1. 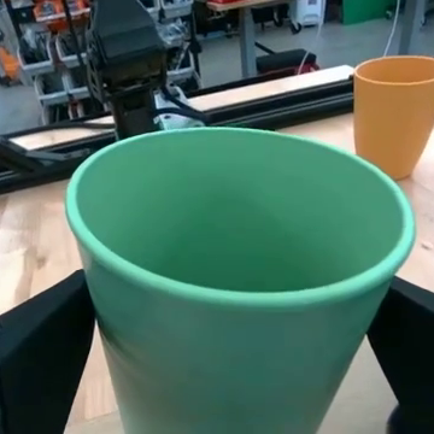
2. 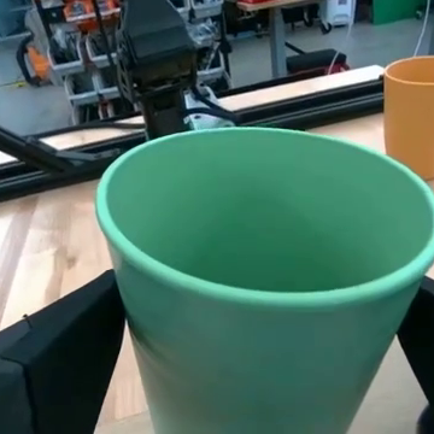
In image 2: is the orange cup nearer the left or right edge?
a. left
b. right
b.

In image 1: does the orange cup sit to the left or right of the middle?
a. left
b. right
b.

